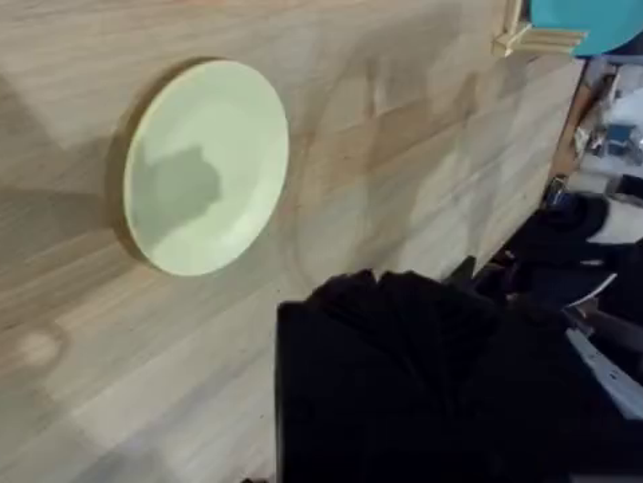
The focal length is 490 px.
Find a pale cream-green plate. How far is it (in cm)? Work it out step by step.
Location: (205, 169)
Endpoints: (200, 59), (200, 275)
Size in pixels = 275 - 59 = 216 px
Physical size: about 11.5 cm
Distance from the camera = focal length * physical size / size in pixels = 490 * 11.5 / 216 = 26.1 cm
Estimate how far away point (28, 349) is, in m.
0.218
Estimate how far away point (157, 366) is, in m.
0.289
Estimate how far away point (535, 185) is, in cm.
94.0
